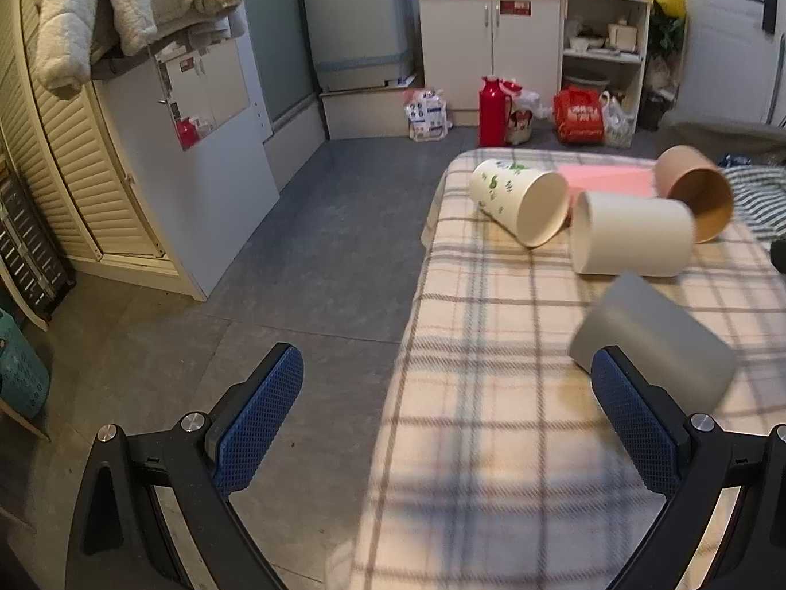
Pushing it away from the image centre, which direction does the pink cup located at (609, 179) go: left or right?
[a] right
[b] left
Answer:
a
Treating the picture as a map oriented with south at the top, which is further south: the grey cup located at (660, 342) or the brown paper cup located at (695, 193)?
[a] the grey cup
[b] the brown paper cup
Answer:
b
